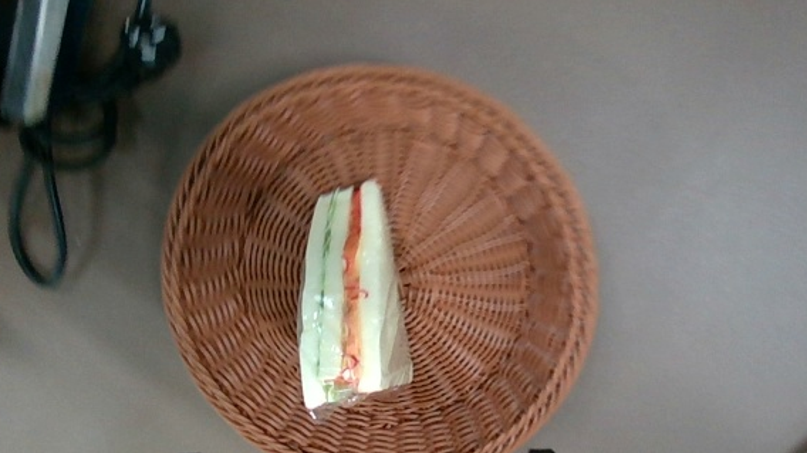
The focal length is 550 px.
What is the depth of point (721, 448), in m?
0.436
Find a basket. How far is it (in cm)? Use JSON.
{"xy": [512, 202], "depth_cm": 38.6}
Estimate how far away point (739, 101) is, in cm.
37.4
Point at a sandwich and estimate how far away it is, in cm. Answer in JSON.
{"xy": [353, 297], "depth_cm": 32.9}
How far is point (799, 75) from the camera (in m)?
0.368
